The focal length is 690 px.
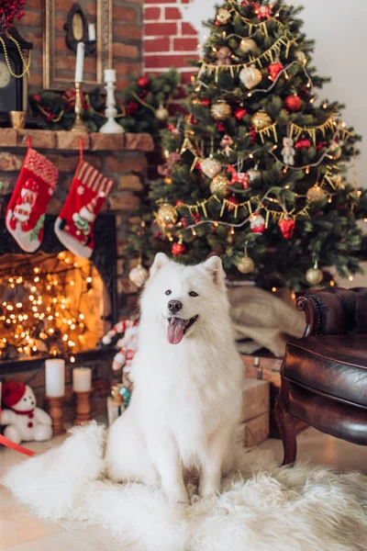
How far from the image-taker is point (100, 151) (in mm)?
3914

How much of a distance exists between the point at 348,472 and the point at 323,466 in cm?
11

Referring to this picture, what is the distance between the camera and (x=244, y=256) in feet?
11.5

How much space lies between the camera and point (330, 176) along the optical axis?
143 inches

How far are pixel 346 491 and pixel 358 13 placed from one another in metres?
2.92

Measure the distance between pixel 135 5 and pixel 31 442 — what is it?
8.77ft

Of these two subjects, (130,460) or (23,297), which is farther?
(23,297)

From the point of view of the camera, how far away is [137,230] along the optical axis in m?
3.95

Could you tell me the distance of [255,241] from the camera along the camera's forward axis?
357 centimetres

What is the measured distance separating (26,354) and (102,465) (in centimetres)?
116

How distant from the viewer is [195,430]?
8.16 feet

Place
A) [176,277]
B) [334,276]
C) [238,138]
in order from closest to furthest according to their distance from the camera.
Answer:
[176,277]
[238,138]
[334,276]

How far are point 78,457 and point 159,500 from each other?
1.60 feet

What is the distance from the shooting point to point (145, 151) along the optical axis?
4.25 meters

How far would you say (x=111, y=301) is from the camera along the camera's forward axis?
401cm

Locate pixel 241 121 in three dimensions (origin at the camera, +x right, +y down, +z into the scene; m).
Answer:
(0.31, -0.82, 3.66)

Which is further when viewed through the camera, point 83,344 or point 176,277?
point 83,344

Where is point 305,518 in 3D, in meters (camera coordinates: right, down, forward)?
(0.41, 0.83, 2.34)

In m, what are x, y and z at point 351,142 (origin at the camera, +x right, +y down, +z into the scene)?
(0.94, -0.74, 3.85)

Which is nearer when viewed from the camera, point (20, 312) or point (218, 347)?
point (218, 347)

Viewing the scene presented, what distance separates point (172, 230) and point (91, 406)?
112 centimetres

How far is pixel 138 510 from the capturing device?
94.7 inches

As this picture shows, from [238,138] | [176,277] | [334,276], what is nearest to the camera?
[176,277]
